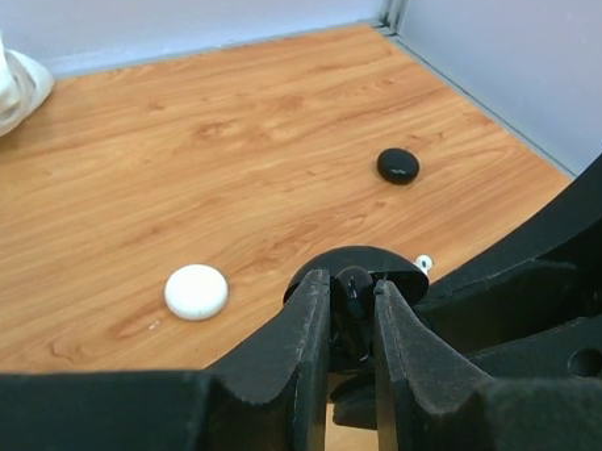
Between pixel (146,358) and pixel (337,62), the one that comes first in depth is pixel (146,358).
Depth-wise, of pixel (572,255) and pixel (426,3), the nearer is pixel (572,255).
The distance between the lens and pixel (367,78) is 72.2 centimeters.
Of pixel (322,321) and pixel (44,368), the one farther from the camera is pixel (44,368).
